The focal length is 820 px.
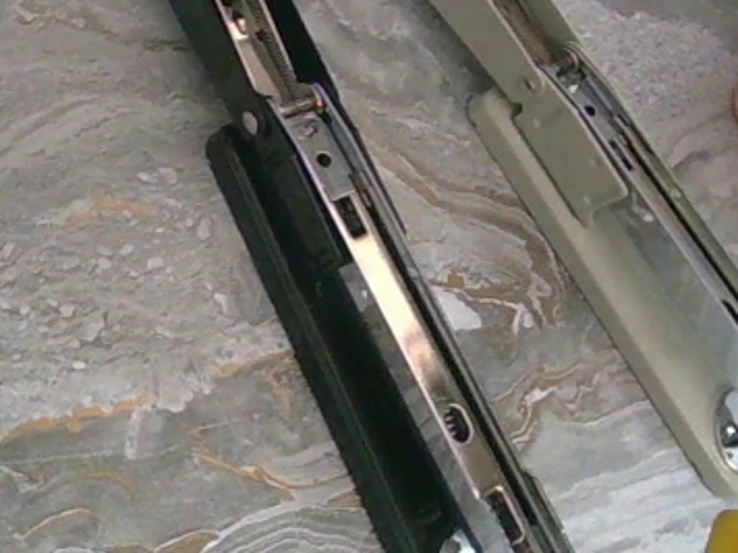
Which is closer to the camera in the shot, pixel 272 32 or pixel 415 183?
pixel 272 32

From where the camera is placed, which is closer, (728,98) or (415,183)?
(415,183)

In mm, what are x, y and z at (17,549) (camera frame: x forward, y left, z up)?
(173, 77, -60)

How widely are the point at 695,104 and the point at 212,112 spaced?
18.0 cm

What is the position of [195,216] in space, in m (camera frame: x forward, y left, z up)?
(0.208, 0.045, 0.016)

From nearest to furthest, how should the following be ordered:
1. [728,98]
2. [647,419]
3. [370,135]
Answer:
[370,135] < [647,419] < [728,98]

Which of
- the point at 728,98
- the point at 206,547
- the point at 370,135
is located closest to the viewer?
the point at 206,547

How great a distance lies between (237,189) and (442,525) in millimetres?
100

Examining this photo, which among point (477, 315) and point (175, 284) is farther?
point (477, 315)

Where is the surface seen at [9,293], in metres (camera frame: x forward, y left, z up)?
(0.184, 0.084, -0.004)

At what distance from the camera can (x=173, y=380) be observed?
0.197 meters

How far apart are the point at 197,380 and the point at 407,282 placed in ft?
0.186

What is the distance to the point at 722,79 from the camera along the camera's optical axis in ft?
1.019

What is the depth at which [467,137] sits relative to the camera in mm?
252

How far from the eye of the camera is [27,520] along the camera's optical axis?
0.575 ft

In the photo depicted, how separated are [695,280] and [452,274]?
67mm

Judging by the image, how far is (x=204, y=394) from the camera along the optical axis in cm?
19.9

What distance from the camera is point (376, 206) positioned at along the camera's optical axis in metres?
0.202

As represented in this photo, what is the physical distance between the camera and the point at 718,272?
0.241 meters

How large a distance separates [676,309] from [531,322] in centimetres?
4.3

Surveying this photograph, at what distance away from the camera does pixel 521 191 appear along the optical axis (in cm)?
25.3

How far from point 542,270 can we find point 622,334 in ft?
0.102

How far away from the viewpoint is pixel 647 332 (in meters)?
0.255
